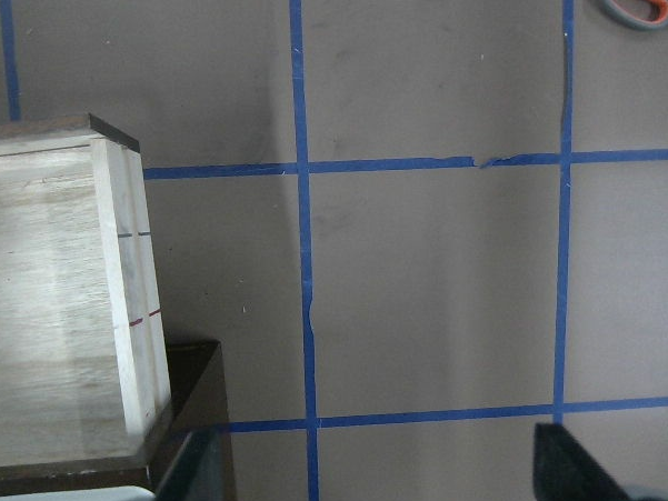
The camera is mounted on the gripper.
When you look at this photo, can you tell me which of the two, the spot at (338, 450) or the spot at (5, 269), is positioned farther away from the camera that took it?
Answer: the spot at (338, 450)
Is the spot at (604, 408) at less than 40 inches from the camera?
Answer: yes
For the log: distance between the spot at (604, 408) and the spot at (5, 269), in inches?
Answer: around 20.7 inches
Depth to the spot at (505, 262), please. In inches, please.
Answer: around 18.8 inches
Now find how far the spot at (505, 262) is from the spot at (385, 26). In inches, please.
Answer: around 9.3 inches
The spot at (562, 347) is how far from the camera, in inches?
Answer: around 19.4 inches
